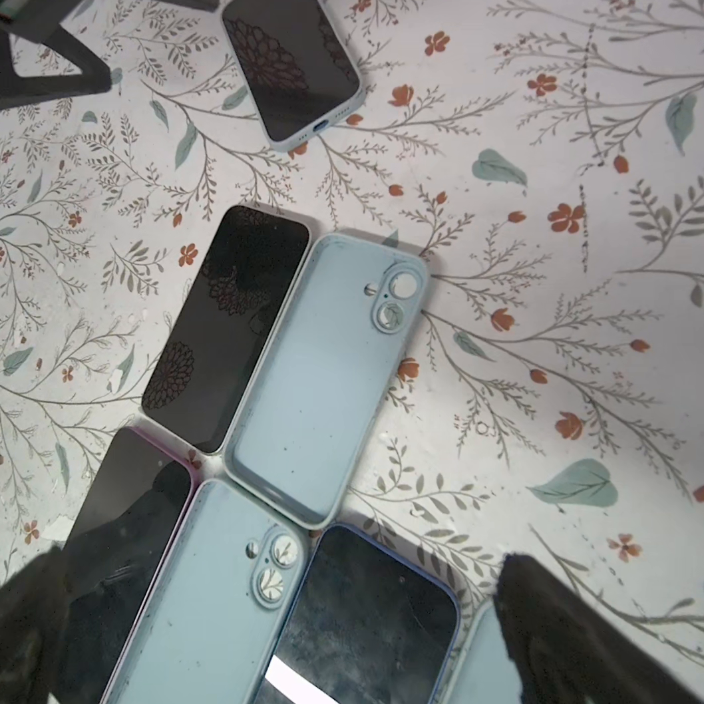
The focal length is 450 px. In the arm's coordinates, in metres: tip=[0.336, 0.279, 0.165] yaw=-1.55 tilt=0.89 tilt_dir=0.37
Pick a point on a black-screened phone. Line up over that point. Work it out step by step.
Black-screened phone: at (142, 485)
Where the gripper would land: (399, 534)
Error right in the picture ≈ -0.153 m
Error up in the picture ≈ 0.024 m
Picture right, in the arm's axes = (cos(yaw), sin(yaw)) = (cos(-1.55), sin(-1.55)) = (0.021, -1.000)
Picture up, in the arm's axes = (-sin(yaw), cos(yaw)) = (1.000, 0.021)
Move = error right · picture right + error up · picture up = -0.153 · (0.021, -1.000) + 0.024 · (1.000, 0.021) = (0.021, 0.154) m
Goal = tip + move = (0.336, 0.279) + (0.021, 0.154) = (0.357, 0.433) m
Distance to move = √(0.021² + 0.154²) = 0.155 m
Lined up before the move (within 0.02 m)? 0.155 ≥ 0.02, so no
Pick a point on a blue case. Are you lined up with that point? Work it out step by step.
Blue case: at (333, 352)
Where the gripper would land: (399, 534)
Error right in the picture ≈ -0.029 m
Error up in the picture ≈ 0.092 m
Picture right, in the arm's axes = (cos(yaw), sin(yaw)) = (cos(-1.55), sin(-1.55)) = (0.021, -1.000)
Picture up, in the arm's axes = (-sin(yaw), cos(yaw)) = (1.000, 0.021)
Move = error right · picture right + error up · picture up = -0.029 · (0.021, -1.000) + 0.092 · (1.000, 0.021) = (0.091, 0.031) m
Goal = tip + move = (0.336, 0.279) + (0.091, 0.031) = (0.427, 0.310) m
Distance to move = √(0.091² + 0.031²) = 0.096 m
Lined up (within 0.02 m)? 0.096 ≥ 0.02, so no
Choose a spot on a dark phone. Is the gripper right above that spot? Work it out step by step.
Dark phone: at (249, 266)
Where the gripper would land: (399, 534)
Error right in the picture ≈ -0.081 m
Error up in the picture ≈ 0.151 m
Picture right, in the arm's axes = (cos(yaw), sin(yaw)) = (cos(-1.55), sin(-1.55)) = (0.021, -1.000)
Picture up, in the arm's axes = (-sin(yaw), cos(yaw)) = (1.000, 0.021)
Move = error right · picture right + error up · picture up = -0.081 · (0.021, -1.000) + 0.151 · (1.000, 0.021) = (0.149, 0.084) m
Goal = tip + move = (0.336, 0.279) + (0.149, 0.084) = (0.485, 0.363) m
Distance to move = √(0.149² + 0.084²) = 0.171 m
Lined up (within 0.02 m)? 0.171 ≥ 0.02, so no
